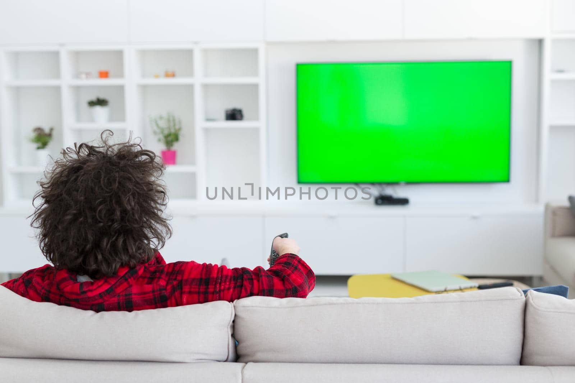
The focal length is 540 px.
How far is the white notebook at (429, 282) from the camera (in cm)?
243.0
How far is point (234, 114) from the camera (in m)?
3.934
